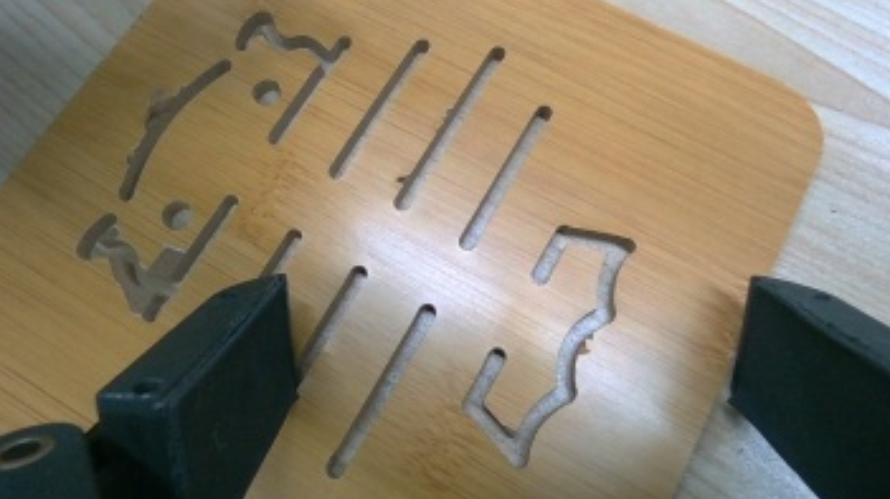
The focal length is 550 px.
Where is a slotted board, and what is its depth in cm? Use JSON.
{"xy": [668, 163], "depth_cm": 11.2}
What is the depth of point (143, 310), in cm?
10.5
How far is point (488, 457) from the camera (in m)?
0.10
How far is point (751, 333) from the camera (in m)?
0.08
